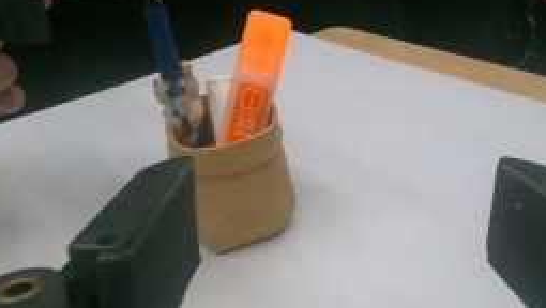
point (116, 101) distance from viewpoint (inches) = 20.3
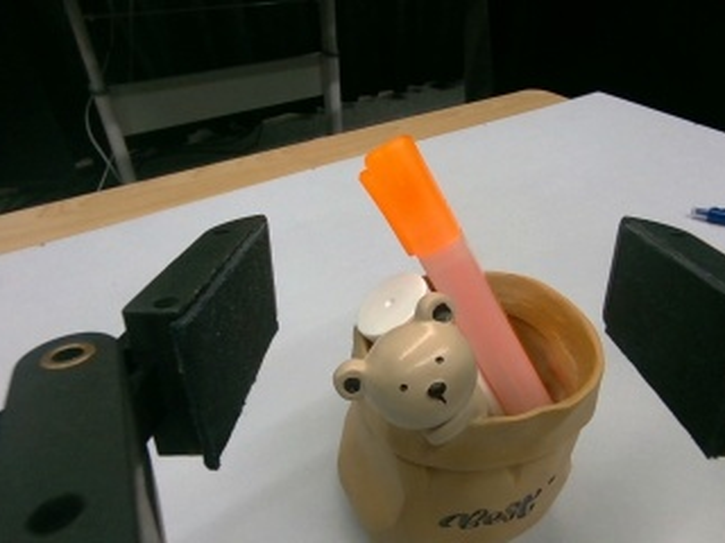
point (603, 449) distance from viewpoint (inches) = 8.0
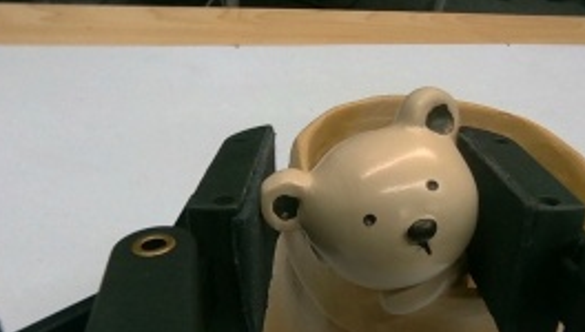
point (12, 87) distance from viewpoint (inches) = 9.9
